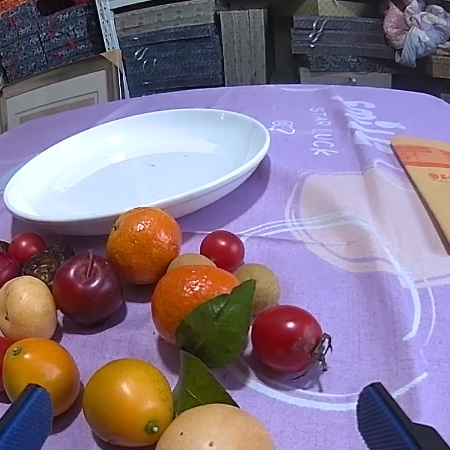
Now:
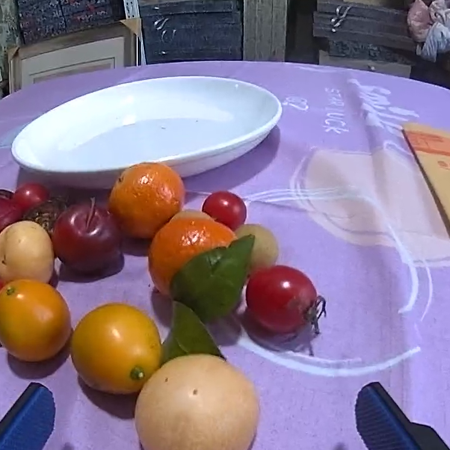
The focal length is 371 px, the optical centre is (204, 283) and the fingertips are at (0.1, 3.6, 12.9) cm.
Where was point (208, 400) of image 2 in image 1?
out of view
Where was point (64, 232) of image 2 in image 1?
[64, 285]
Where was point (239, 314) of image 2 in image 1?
[245, 356]
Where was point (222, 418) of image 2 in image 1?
out of view
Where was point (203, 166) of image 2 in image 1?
[197, 205]
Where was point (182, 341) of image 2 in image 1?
[192, 390]
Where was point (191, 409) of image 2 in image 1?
out of view
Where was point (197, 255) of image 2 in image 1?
[200, 305]
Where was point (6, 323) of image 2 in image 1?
[15, 382]
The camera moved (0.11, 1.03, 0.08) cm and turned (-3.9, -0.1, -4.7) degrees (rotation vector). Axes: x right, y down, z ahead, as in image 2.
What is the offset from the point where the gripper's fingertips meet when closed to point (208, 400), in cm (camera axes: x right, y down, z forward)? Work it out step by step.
In image 1: out of view, so can't triangulate
Estimated depth ≈ 11.8 cm
Right of the camera ≈ 0.2 cm
Down from the camera ≈ 3.9 cm
Offset = (right, down, depth) - fingertips = (0.2, 3.9, 11.8) - (0.1, 3.6, 12.9) = (0.1, 0.3, -1.1) cm
Would closing now pinch that exact spot? yes
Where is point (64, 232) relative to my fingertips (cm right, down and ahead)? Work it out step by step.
In image 1: (64, 285)
Lens distortion: too large to triangulate
Estimated depth ≈ 19.2 cm
Right of the camera ≈ -7.7 cm
Down from the camera ≈ -2.8 cm
Offset = (right, down, depth) - fingertips = (-7.7, -2.8, 19.2) - (0.1, 3.6, 12.9) = (-7.8, -6.4, 6.3) cm
Would closing now pinch that exact spot? no
